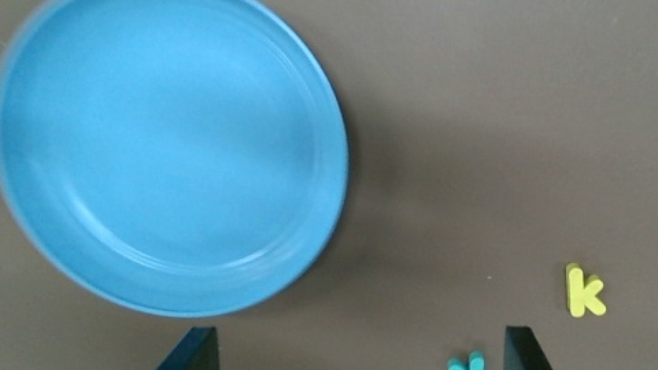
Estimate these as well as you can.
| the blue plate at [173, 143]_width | 20 centimeters |
